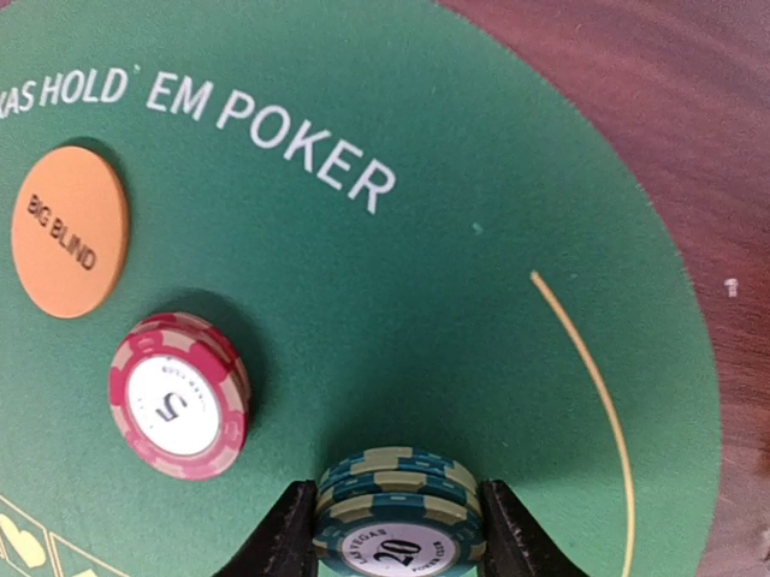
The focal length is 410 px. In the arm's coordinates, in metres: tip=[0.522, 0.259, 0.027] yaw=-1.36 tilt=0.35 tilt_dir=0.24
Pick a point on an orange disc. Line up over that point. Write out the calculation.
Orange disc: pixel (70, 213)
Where the gripper would land: (397, 504)
Error right in the image ≈ -0.091 m
Error up in the image ≈ 0.077 m
Image right, in the arm's axes = (cos(yaw), sin(yaw)) = (cos(-1.36), sin(-1.36)) = (0.209, -0.978)
Image up, in the arm's axes = (-sin(yaw), cos(yaw)) = (0.978, 0.209)
Move = error right * image right + error up * image up = -0.091 * (0.209, -0.978) + 0.077 * (0.978, 0.209) = (0.056, 0.105) m
New position = tip + move = (0.522, 0.259) + (0.056, 0.105) = (0.578, 0.364) m
Distance to move = sqrt(0.056^2 + 0.105^2) = 0.119 m
Lined up before the move (within 0.02 m)? 0.119 >= 0.02, so no
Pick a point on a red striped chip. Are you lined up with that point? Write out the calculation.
Red striped chip: pixel (177, 405)
Where the gripper would land: (397, 504)
Error right in the image ≈ -0.053 m
Error up in the image ≈ 0.027 m
Image right, in the arm's axes = (cos(yaw), sin(yaw)) = (cos(-1.36), sin(-1.36)) = (0.209, -0.978)
Image up, in the arm's axes = (-sin(yaw), cos(yaw)) = (0.978, 0.209)
Move = error right * image right + error up * image up = -0.053 * (0.209, -0.978) + 0.027 * (0.978, 0.209) = (0.015, 0.057) m
New position = tip + move = (0.522, 0.259) + (0.015, 0.057) = (0.537, 0.316) m
Distance to move = sqrt(0.015^2 + 0.057^2) = 0.059 m
Lined up (within 0.02 m)? 0.059 >= 0.02, so no
